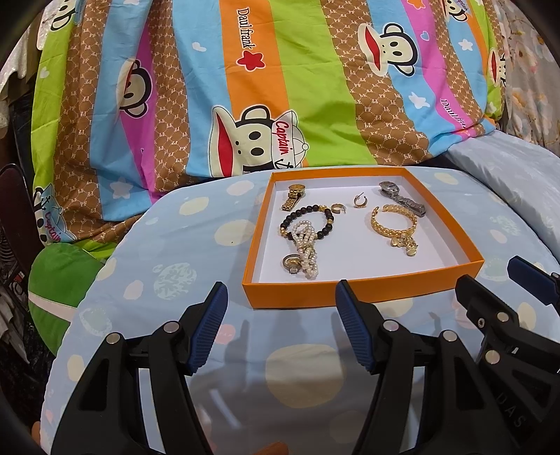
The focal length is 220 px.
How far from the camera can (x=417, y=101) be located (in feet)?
1.325

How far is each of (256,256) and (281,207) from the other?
0.352ft

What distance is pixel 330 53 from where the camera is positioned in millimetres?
394

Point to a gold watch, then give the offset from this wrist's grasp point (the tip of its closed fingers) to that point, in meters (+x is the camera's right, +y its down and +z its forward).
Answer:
(294, 197), offset (0.020, -0.074, 0.153)

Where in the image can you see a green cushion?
[60, 280]

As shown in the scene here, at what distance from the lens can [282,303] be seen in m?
0.155

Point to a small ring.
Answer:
(291, 262)

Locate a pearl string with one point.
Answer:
(306, 244)

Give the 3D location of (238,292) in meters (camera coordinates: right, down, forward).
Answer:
(-0.037, 0.057, 0.181)

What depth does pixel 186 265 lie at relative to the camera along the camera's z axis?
21.7cm

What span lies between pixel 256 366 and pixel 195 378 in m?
0.048

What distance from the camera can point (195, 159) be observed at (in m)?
0.436

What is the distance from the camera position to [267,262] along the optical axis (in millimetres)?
204

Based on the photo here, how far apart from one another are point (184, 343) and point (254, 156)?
392mm

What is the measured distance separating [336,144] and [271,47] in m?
0.301

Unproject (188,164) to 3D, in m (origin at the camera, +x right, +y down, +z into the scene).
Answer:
(-0.202, -0.140, 0.434)

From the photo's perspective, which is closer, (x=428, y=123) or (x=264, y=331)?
(x=264, y=331)

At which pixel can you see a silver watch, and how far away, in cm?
[401,200], 25.0 cm

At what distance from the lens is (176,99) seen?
428 millimetres

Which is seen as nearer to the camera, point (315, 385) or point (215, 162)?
point (315, 385)

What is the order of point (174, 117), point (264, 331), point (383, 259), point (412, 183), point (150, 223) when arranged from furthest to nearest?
point (174, 117)
point (150, 223)
point (412, 183)
point (383, 259)
point (264, 331)

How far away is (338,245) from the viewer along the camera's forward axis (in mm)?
212

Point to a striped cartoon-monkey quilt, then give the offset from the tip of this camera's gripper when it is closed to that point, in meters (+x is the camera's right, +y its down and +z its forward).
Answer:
[245,87], offset (-0.076, -0.344, 0.268)
